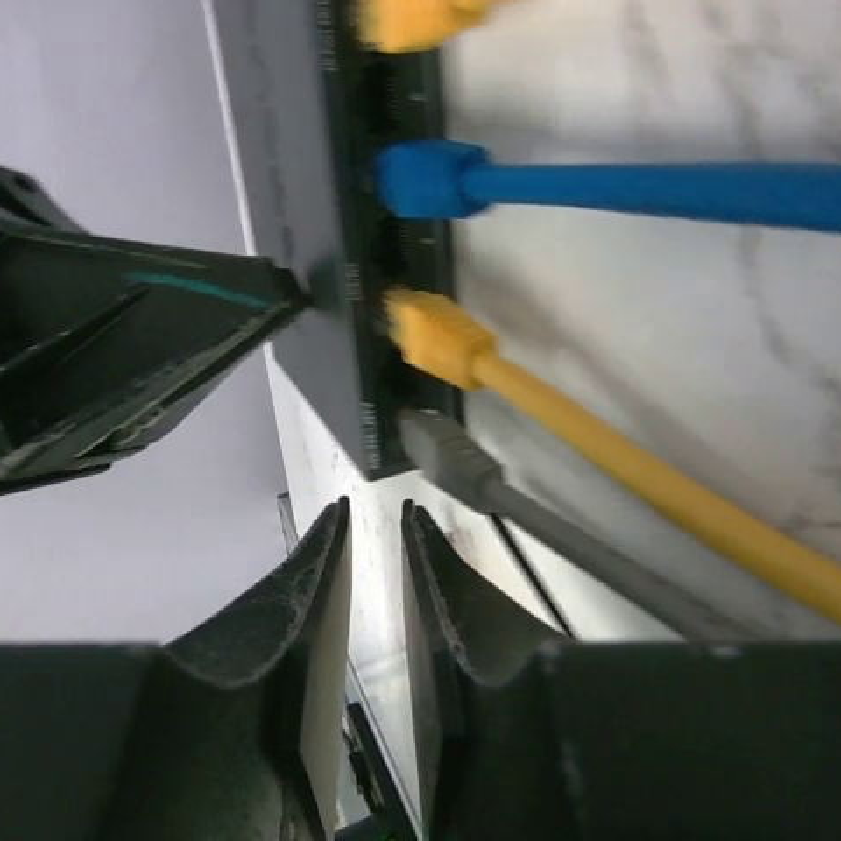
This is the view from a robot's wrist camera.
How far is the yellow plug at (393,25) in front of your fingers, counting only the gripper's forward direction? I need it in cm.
around 4.1 centimeters
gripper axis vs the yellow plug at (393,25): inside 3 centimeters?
no
